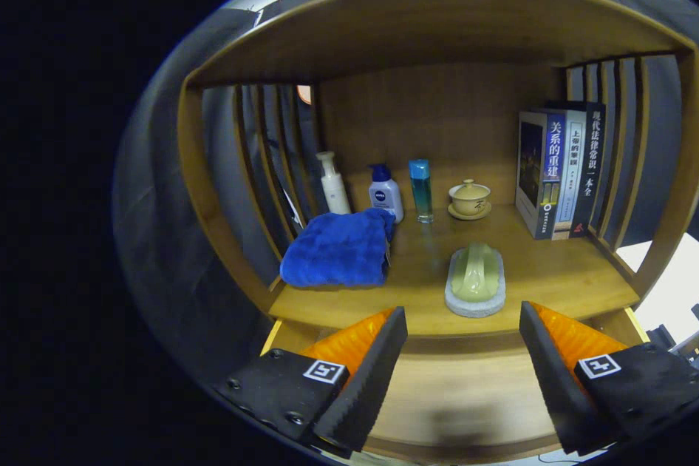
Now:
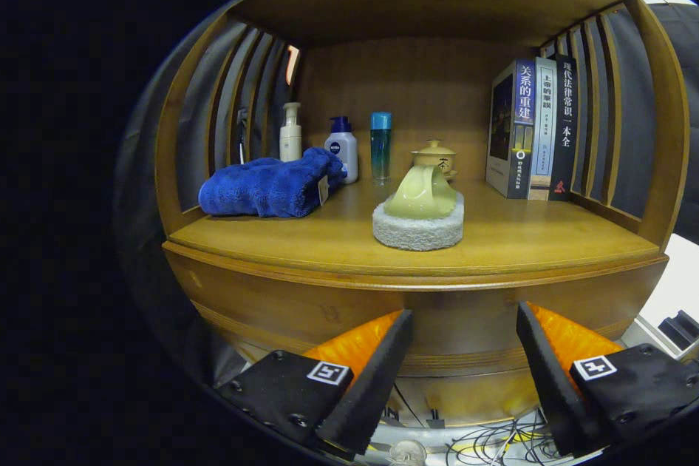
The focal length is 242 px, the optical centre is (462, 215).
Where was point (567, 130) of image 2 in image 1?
[589, 182]
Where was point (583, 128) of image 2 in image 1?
[605, 174]
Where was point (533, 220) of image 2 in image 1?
[553, 271]
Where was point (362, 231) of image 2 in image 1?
[437, 300]
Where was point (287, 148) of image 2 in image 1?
[334, 198]
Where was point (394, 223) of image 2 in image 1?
[463, 306]
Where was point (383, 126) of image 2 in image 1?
[422, 175]
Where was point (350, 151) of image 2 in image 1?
[394, 197]
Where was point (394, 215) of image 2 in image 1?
[462, 300]
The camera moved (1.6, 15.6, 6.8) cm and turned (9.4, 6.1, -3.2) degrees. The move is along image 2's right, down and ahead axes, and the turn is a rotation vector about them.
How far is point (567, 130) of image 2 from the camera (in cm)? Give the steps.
Same point in image 1: (589, 182)
Lens distortion: too large to triangulate
Depth ≈ 32.4 cm
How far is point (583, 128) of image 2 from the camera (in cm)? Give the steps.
Same point in image 1: (605, 174)
Lens distortion: too large to triangulate
Depth ≈ 31.2 cm
